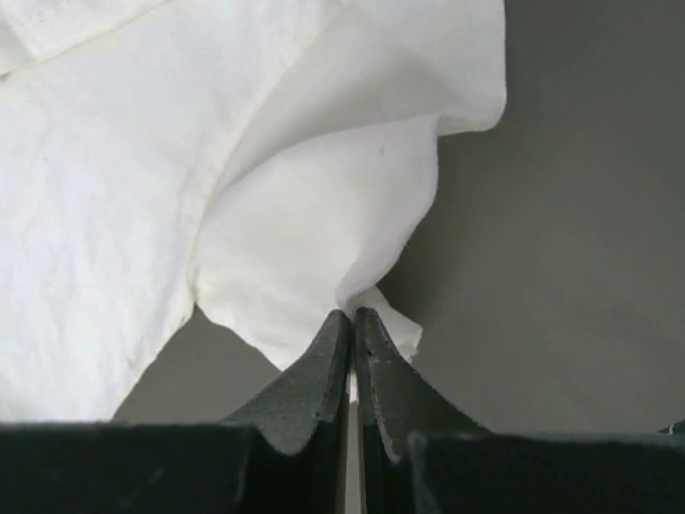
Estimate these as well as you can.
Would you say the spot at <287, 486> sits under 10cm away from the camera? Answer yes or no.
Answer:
Yes
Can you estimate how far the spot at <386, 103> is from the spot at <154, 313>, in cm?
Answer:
Close to 18.2cm.
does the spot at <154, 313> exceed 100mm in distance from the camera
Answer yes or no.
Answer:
Yes
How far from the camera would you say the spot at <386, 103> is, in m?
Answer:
Close to 0.201m.
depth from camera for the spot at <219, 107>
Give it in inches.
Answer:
Estimated at 9.2in.
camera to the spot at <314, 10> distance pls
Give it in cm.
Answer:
I'd say 20.1cm.
